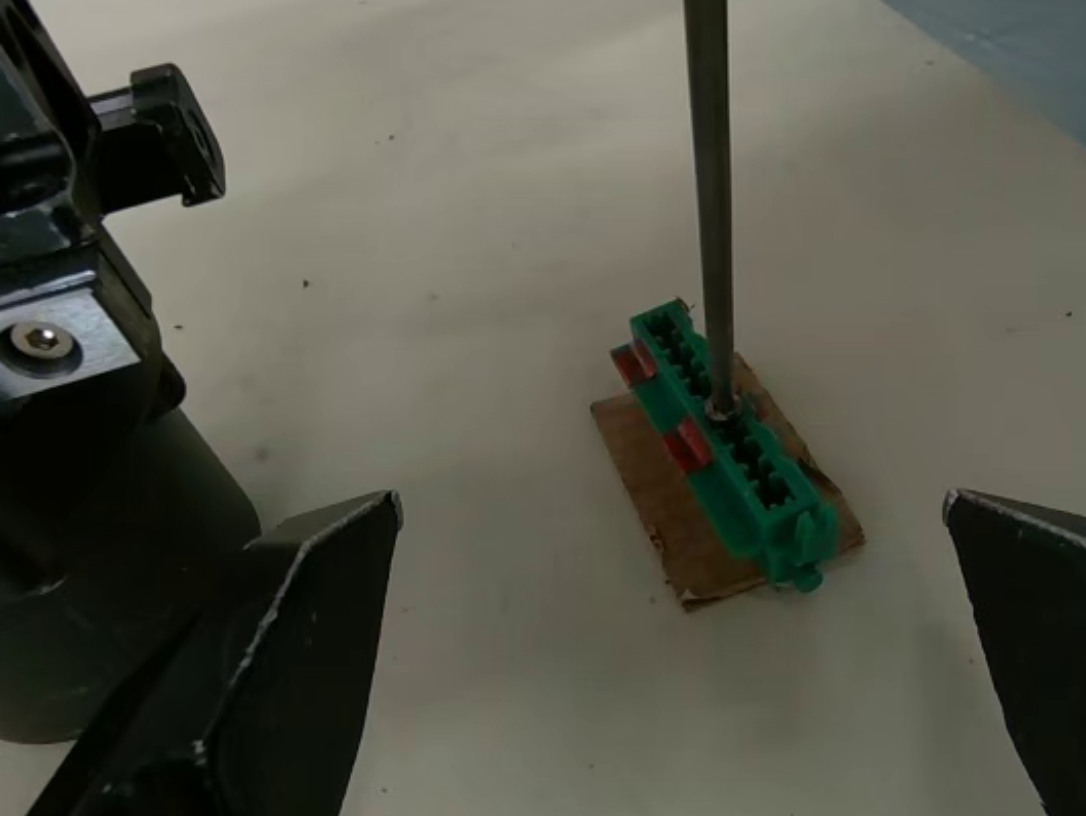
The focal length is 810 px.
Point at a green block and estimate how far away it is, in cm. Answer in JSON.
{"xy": [773, 521], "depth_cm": 10.2}
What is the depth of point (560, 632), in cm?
11.4
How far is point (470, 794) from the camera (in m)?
0.101
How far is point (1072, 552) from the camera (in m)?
0.073
